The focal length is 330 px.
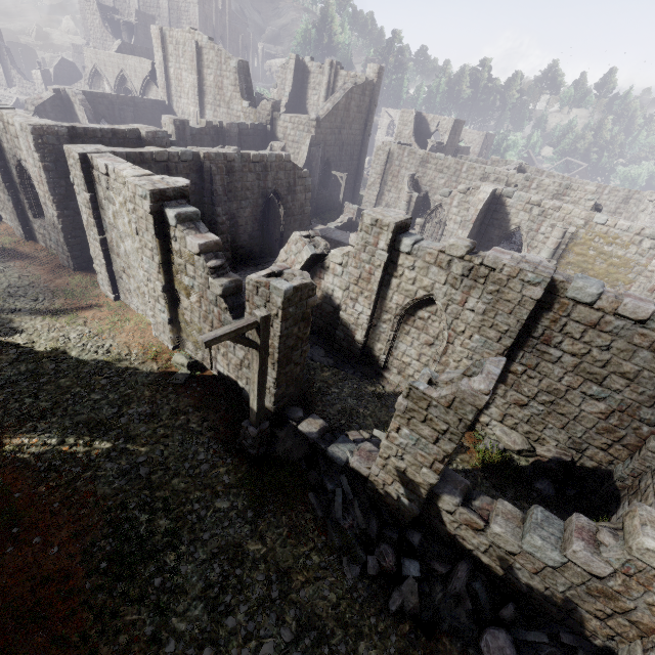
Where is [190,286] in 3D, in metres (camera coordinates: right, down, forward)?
(-4.38, -1.33, 10.51)

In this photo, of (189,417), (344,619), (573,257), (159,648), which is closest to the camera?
(159,648)

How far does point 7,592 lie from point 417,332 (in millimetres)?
12148

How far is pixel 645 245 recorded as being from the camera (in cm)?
1773

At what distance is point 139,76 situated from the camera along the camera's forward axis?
117 feet

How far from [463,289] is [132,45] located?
51644 mm

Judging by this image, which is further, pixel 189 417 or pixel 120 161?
pixel 120 161

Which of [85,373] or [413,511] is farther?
[85,373]

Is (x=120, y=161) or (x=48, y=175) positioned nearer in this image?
(x=120, y=161)

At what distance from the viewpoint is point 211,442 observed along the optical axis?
9.59 m

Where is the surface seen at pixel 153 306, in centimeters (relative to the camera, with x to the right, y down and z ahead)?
(-649, -78, 1219)

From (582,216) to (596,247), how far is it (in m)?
1.95

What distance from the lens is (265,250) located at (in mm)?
21094

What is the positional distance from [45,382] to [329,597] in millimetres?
10385

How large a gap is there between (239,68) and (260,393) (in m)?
33.5

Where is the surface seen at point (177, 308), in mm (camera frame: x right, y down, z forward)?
(-5329, -673, 11641)

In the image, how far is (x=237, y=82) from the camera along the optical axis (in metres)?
29.9

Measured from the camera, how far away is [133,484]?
8203 mm

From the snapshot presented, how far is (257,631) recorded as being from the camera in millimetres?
6297

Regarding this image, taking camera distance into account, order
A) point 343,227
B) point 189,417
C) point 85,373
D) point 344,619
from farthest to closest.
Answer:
point 343,227
point 85,373
point 189,417
point 344,619

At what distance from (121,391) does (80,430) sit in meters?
1.63

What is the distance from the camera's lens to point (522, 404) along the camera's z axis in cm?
1054

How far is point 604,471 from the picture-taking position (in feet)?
32.2
